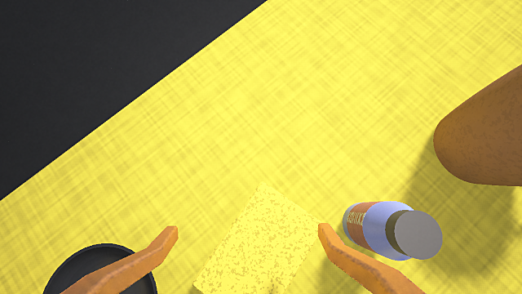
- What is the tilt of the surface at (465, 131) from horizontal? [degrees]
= 85
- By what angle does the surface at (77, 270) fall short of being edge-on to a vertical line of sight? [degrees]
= 47
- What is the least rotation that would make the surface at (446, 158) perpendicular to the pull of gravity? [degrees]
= 81
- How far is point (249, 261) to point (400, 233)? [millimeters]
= 125
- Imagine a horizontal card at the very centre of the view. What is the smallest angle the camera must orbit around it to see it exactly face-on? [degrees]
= 14
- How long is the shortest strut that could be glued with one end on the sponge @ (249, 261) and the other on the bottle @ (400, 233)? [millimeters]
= 23
